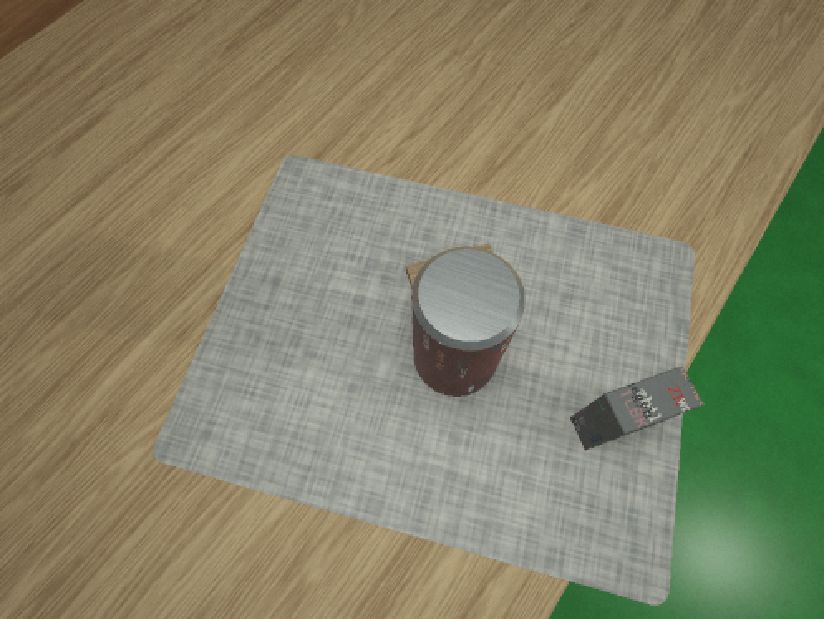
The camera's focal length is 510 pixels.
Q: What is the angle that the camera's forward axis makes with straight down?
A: 23°
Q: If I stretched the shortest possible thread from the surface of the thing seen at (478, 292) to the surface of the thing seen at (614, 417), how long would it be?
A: 6.6 cm
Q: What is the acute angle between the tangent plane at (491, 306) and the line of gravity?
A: 90°
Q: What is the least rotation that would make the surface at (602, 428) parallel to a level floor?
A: 90°
